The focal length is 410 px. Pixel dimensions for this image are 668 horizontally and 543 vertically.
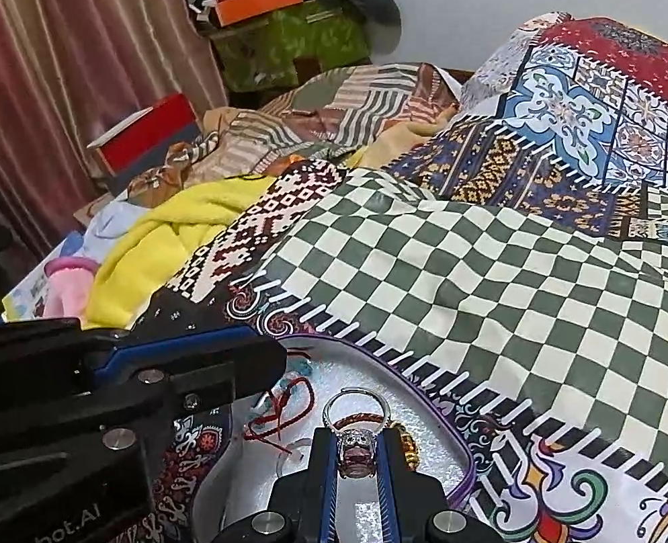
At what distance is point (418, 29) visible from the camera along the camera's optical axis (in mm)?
1362

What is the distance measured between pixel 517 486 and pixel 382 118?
0.775m

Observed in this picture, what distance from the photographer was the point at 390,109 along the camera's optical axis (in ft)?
2.714

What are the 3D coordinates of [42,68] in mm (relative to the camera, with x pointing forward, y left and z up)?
(1116, 1057, 800)

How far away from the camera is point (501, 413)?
14.6cm

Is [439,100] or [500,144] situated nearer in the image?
[500,144]

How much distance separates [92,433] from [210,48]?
173.1 centimetres

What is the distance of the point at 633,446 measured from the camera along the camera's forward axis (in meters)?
0.110

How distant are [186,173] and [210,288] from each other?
55.4cm

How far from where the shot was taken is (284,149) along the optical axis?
726mm

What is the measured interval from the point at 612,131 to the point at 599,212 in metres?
0.154

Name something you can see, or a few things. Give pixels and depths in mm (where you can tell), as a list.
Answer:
- ring (357, 433)
- patchwork bedspread (564, 312): 161 mm
- glittery tray (433, 457): 124 mm
- red thread bracelet (287, 412)

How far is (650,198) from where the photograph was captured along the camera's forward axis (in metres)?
0.298

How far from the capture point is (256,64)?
138.2cm

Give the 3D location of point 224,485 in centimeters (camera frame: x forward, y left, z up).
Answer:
(13.5, 4.2, -7.8)

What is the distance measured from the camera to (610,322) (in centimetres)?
14.9

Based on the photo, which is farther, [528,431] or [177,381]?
[528,431]

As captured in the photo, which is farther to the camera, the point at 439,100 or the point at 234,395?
the point at 439,100
